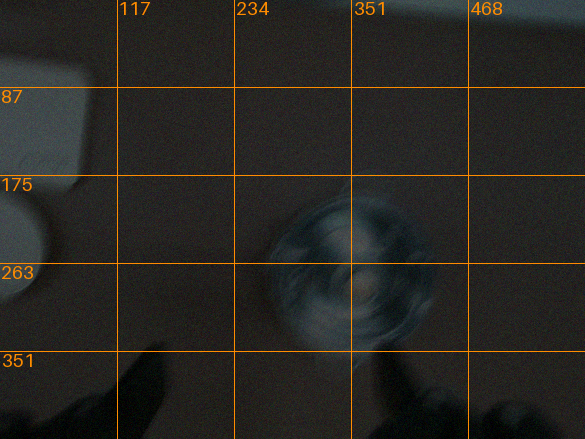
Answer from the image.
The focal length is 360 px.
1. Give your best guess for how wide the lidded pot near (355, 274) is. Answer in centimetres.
24.7 centimetres
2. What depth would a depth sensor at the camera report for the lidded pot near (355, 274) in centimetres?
48.5 centimetres
